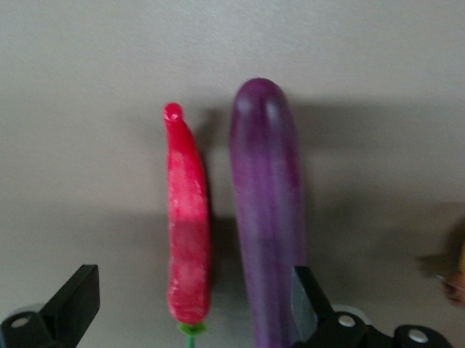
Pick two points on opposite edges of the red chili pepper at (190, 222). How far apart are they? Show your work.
Real span ≈ 2.7 cm
Edge pixels: (169, 223), (209, 222)
Span in pixels = √((209 − 169)² + (223 − 222)²) = 40 px
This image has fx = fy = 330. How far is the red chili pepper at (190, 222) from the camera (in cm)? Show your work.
Distance from the camera = focal length × real span ÷ span in pixels = 330 × 2.7 ÷ 40 = 22.3 cm
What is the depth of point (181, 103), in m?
0.21
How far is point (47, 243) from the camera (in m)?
0.26
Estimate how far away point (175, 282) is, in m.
0.22
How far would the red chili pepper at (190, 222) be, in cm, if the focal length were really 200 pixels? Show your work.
Distance from the camera = focal length × real span ÷ span in pixels = 200 × 2.7 ÷ 40 = 13.5 cm
